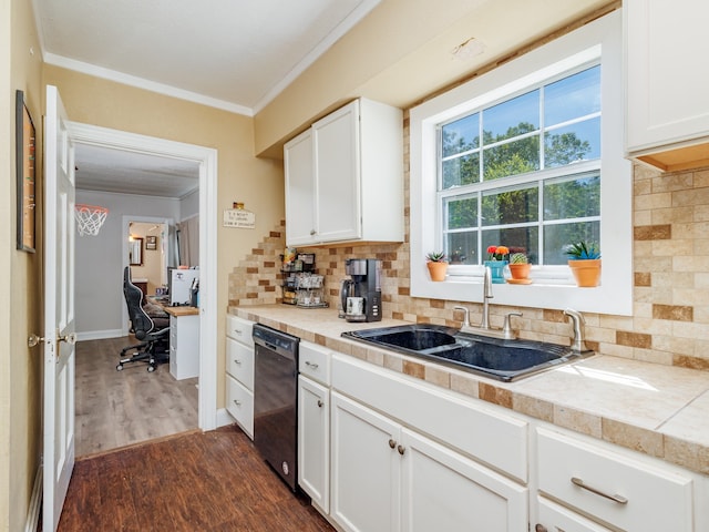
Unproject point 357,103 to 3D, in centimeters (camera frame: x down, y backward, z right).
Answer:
(-87, -211, 1)

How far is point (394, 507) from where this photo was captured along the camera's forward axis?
139 cm

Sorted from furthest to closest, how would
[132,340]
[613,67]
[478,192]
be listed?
[132,340]
[478,192]
[613,67]

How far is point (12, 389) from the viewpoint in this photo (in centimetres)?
135

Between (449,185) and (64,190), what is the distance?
199 centimetres

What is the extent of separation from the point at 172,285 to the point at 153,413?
2070mm

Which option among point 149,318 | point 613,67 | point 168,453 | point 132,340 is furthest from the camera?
point 132,340

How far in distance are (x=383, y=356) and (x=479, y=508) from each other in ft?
1.81

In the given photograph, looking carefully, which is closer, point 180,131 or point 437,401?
point 437,401

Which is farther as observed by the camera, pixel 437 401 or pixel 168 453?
pixel 168 453

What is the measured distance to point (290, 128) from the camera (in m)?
2.62

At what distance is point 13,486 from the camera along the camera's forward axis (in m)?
1.38

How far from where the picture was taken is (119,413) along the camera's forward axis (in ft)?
10.4

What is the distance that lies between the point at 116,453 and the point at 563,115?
3.13 meters

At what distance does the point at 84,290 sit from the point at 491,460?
6.86m

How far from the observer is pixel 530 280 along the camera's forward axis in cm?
169

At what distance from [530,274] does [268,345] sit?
4.65 ft

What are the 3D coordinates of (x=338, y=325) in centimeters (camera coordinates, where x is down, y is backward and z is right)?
(32, -210, -9)

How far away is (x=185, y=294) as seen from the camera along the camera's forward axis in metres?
4.95

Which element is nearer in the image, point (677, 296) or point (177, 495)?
point (677, 296)

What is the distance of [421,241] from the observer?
214 cm

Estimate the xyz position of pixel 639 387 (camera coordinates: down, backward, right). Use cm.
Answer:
(32, -104, 75)

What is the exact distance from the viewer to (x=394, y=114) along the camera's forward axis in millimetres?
2240
